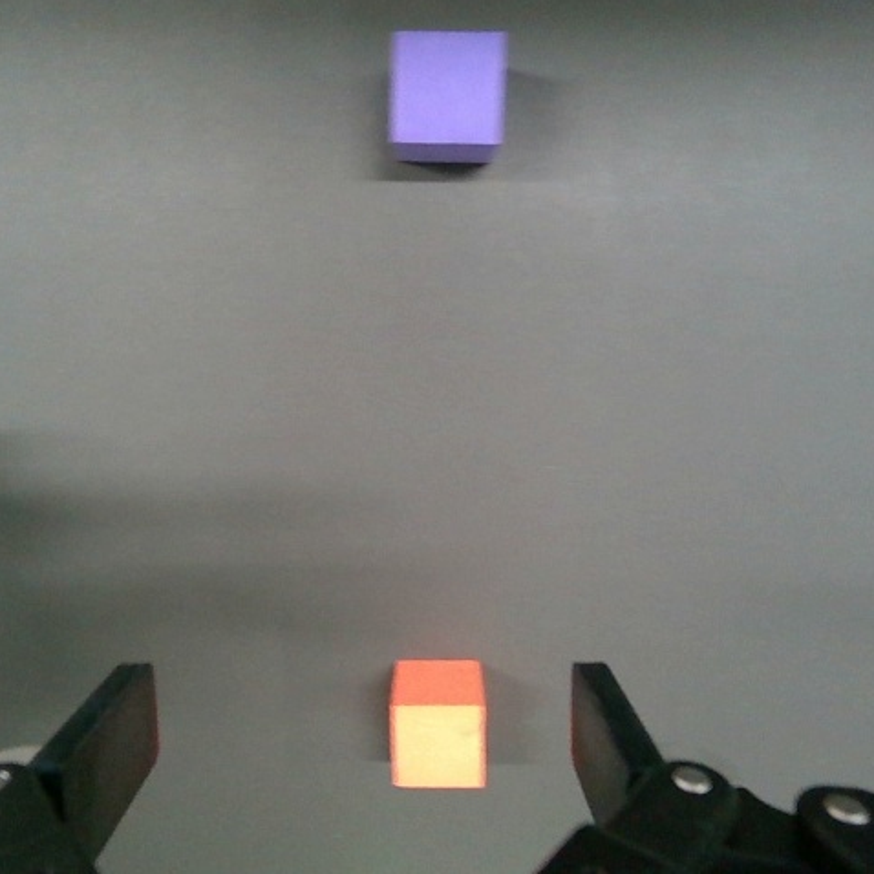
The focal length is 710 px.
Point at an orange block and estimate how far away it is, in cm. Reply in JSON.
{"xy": [439, 721], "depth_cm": 47.0}
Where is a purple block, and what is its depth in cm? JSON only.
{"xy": [450, 90], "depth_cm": 39.2}
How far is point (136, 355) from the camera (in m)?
0.49
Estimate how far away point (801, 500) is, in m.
0.48
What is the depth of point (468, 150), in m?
0.42
